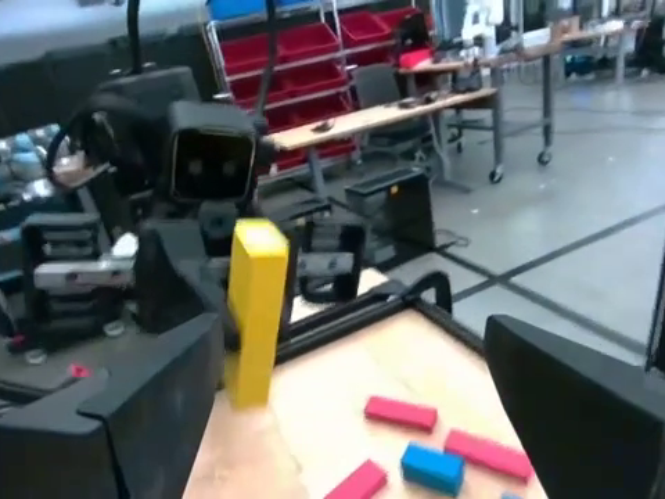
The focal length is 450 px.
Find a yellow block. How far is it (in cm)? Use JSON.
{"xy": [256, 308], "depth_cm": 16.8}
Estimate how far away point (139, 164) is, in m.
0.28
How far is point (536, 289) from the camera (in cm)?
231.5
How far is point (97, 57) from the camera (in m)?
4.29
